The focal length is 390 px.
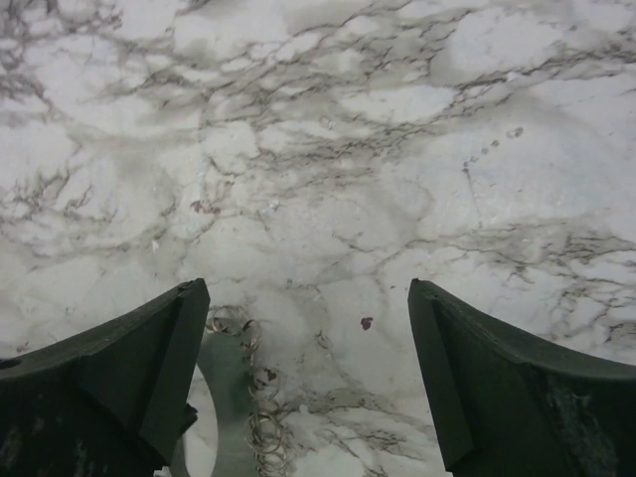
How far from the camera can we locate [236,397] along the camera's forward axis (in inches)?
11.04

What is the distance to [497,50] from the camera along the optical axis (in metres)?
0.251

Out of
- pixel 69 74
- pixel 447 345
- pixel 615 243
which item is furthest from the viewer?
pixel 69 74

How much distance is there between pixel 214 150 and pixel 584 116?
0.250 metres

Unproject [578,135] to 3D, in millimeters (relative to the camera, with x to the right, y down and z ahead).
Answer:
(160, -66, 239)

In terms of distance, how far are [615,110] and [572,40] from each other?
5.2 cm

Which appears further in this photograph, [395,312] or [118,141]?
[118,141]

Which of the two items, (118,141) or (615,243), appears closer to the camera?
(615,243)

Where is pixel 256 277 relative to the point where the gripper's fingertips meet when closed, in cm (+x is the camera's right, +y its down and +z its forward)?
(-4.1, 0.7, 13.3)

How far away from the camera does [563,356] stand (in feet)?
0.245

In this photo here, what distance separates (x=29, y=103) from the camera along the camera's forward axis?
330 millimetres

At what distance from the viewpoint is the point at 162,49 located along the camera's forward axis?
30.3 cm

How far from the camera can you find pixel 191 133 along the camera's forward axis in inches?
11.66

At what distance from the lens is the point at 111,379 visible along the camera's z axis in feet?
0.272

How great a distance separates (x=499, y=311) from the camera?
0.809 ft

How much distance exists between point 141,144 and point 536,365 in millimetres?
313

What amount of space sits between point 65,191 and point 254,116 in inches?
6.87

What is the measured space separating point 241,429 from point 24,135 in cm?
30.5

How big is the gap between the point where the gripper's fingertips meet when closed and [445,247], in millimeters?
138

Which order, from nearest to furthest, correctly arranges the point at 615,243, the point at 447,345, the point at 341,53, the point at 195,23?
the point at 447,345 < the point at 615,243 < the point at 341,53 < the point at 195,23

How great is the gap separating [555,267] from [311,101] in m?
0.195

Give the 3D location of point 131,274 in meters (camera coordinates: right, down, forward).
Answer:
(-0.149, 0.026, 0.304)

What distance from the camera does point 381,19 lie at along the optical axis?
26.7 centimetres

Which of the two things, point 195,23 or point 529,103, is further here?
point 195,23

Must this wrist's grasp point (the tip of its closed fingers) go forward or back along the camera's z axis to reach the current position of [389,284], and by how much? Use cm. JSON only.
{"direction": "forward", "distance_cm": 11.3}

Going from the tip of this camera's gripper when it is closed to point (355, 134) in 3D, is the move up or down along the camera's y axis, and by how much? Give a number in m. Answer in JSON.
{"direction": "up", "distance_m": 0.093}

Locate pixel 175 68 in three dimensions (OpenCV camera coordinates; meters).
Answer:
(-0.113, -0.135, 0.301)
